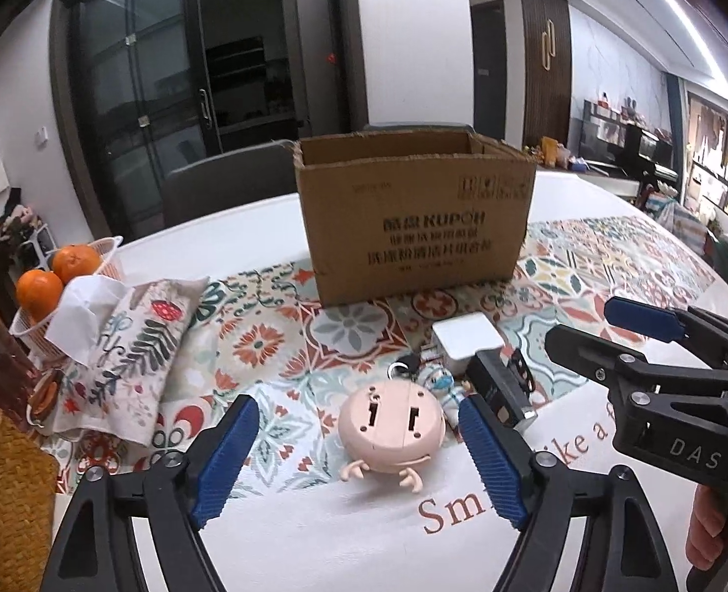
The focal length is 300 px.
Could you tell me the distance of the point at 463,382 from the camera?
9.05 inches

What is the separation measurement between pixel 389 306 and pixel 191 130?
1456 millimetres

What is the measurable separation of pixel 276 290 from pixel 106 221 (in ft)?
5.358

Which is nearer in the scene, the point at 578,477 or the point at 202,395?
the point at 578,477

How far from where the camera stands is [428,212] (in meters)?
0.261

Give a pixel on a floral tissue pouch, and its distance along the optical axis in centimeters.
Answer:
(130, 347), 20.9 centimeters

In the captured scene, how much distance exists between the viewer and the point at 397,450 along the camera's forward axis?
0.158 meters

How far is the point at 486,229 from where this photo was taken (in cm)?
28.2

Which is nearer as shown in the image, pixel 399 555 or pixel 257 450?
pixel 399 555

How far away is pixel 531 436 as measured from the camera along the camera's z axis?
0.610 feet

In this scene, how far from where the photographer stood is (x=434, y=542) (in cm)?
13.7

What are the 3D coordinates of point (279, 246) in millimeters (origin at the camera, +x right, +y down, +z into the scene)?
(-124, -75, 436)

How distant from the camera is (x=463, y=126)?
80.4 cm

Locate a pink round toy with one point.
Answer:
[390,432]

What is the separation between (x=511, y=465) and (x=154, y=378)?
26.9 centimetres

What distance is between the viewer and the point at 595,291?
1.027 ft

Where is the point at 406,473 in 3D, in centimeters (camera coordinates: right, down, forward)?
(2.6, 10.3, 15.5)

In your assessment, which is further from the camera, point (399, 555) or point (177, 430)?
point (177, 430)

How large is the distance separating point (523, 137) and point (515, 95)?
438 millimetres
